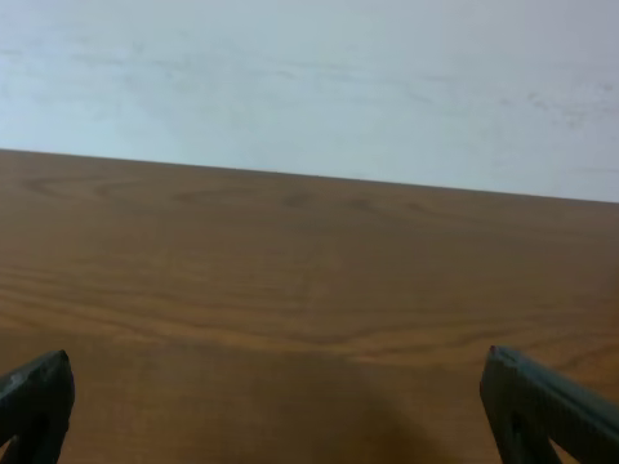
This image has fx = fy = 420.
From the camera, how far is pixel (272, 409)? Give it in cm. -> Maybe 27.7 cm.
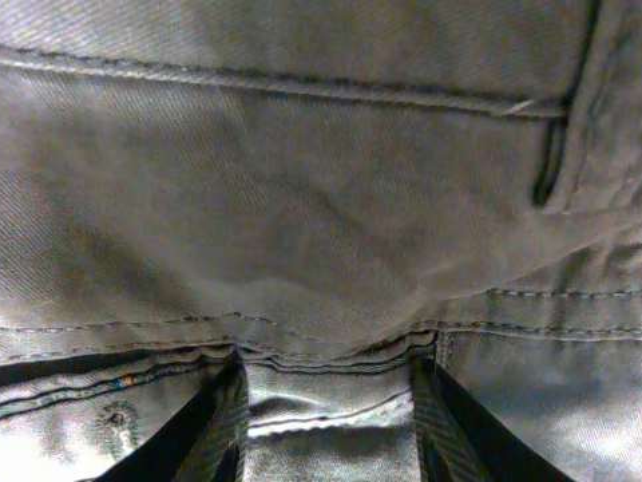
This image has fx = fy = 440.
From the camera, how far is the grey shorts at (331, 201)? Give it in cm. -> Maybe 7.8 cm.
